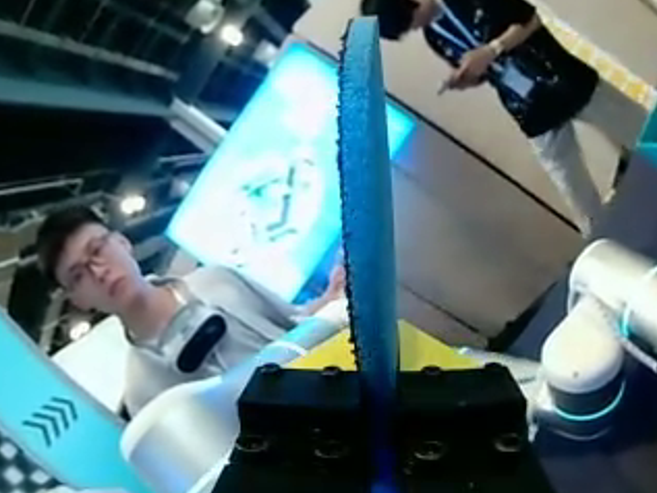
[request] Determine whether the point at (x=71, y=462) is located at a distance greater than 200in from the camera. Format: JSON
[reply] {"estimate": false}
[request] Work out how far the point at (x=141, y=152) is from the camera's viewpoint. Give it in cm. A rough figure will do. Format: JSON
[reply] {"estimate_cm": 625}
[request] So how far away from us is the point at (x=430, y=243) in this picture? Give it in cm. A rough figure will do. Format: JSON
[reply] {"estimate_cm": 206}
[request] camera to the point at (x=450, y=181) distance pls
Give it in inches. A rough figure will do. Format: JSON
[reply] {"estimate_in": 75}
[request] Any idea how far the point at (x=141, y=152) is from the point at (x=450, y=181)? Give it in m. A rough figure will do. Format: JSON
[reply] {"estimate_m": 5.66}
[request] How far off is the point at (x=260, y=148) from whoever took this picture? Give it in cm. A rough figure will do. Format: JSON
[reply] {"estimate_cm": 181}
